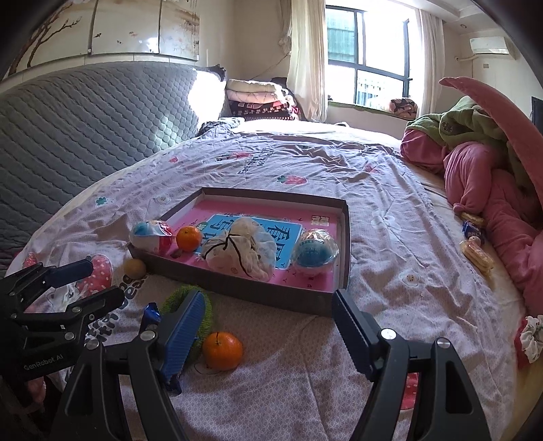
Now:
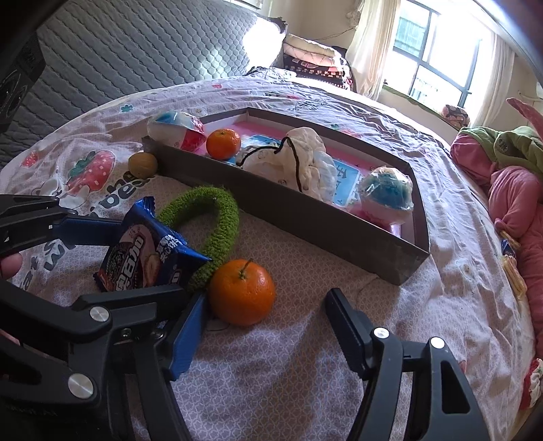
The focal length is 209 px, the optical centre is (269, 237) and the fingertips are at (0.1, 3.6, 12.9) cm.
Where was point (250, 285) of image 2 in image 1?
[225, 347]
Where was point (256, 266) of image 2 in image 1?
[226, 334]
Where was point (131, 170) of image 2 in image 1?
[127, 273]
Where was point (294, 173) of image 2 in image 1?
[239, 263]
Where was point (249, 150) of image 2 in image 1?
[207, 245]
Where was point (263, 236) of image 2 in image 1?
[230, 309]
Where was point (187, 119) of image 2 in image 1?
[157, 227]
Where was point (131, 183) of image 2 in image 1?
[131, 285]
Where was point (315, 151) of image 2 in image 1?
[253, 236]
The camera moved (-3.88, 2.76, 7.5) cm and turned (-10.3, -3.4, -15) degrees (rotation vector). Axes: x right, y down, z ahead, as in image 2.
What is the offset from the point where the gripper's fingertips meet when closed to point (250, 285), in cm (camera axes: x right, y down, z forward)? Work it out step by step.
Same point in image 1: (225, 347)
Lens distortion: too large to triangulate
Depth ≈ 10.4 cm
Right of the camera = (x − centre x) × depth ÷ focal length = (250 − 269) × 10.4 ÷ 209 = -0.9 cm
Down from the camera = (y − centre y) × depth ÷ focal length = (285 − 237) × 10.4 ÷ 209 = 2.4 cm
Offset = (right, down, depth) − fingertips = (-0.9, 2.4, 10.4) − (0.1, 3.6, 12.9) = (-1.0, -1.2, -2.5) cm
If I closed now, would that point be between the fingertips? maybe
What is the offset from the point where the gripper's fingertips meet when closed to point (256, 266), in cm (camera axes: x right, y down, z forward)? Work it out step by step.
Same point in image 1: (226, 334)
Lens distortion: too large to triangulate
Depth ≈ 11.4 cm
Right of the camera = (x − centre x) × depth ÷ focal length = (256 − 269) × 11.4 ÷ 209 = -0.7 cm
Down from the camera = (y − centre y) × depth ÷ focal length = (266 − 237) × 11.4 ÷ 209 = 1.6 cm
Offset = (right, down, depth) − fingertips = (-0.7, 1.6, 11.4) − (0.1, 3.6, 12.9) = (-0.8, -2.0, -1.5) cm
If I closed now, would that point be between the fingertips? no
